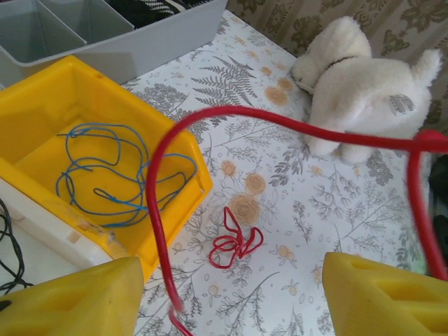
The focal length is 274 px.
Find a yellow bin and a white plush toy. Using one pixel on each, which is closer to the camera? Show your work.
Yellow bin: pixel (189, 140), depth ≈ 24.8 cm
White plush toy: pixel (364, 84), depth ≈ 34.5 cm
Comparison: 24.8 < 34.5
Answer: yellow bin
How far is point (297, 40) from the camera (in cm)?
56.6
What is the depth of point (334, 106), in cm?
38.3
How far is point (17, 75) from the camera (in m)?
0.242
